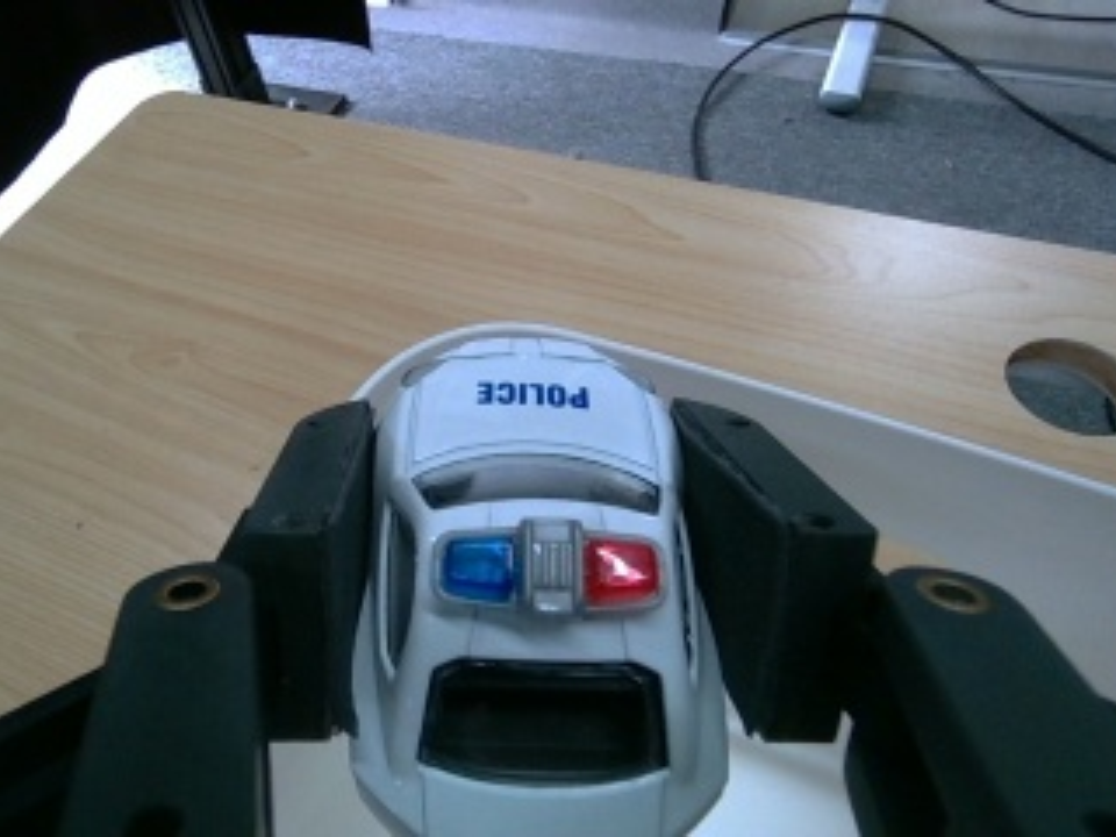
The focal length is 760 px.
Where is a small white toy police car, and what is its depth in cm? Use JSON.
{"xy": [542, 692], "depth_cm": 7.7}
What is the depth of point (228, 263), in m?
0.415
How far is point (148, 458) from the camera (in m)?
0.345
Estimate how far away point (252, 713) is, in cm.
5.4
